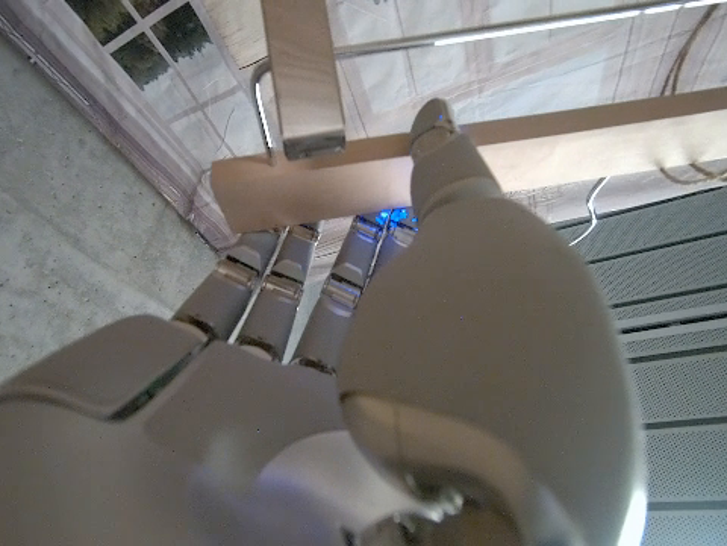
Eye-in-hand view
* **point (x=105, y=238) to point (x=712, y=404) straight line (inches):** 66.6
* **point (x=40, y=155) to point (x=499, y=52) straight line (inches):** 29.8
* **point (x=94, y=188) to point (x=626, y=58) straight line (inches):** 36.2
* **depth reading for point (x=40, y=155) (inches):** 21.2
* **point (x=712, y=404) depth value (inches):** 43.3
* **point (x=105, y=238)/point (x=499, y=52) closer to camera:** point (x=499, y=52)
* **camera-to-point (x=626, y=58) distance (inches):** 21.1
